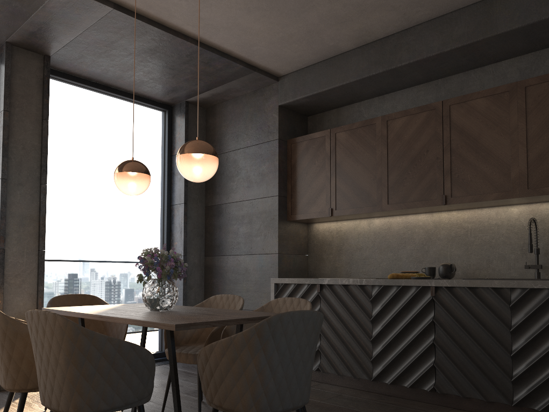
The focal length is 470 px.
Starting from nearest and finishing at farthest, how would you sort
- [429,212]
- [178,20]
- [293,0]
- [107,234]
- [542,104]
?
[542,104]
[293,0]
[178,20]
[429,212]
[107,234]

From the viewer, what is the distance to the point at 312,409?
3.36 meters

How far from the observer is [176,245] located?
5.51 m

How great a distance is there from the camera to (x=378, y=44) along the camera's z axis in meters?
4.32

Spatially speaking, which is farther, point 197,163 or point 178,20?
point 178,20

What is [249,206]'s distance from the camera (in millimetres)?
5227

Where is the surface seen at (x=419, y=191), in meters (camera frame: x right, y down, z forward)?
(1.22, -0.12, 4.04)

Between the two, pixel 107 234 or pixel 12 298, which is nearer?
pixel 12 298

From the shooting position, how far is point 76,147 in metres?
4.94

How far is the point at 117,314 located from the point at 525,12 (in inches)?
134

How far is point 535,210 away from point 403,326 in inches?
53.8

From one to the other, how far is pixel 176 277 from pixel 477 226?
2.60 m

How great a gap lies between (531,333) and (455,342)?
0.52 metres

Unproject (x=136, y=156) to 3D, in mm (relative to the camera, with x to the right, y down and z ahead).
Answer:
(-1556, -551, 5443)

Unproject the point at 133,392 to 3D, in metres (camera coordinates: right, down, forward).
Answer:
(-0.63, 0.84, 2.06)

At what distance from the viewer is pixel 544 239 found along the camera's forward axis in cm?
365

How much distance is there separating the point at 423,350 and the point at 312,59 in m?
2.88

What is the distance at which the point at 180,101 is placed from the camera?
18.7 ft

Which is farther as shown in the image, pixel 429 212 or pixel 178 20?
pixel 429 212

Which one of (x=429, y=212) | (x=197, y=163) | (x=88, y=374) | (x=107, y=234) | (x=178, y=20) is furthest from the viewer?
(x=107, y=234)

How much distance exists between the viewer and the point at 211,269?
5.55 m

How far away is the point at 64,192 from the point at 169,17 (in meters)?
2.03

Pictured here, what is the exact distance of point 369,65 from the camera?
4.36m
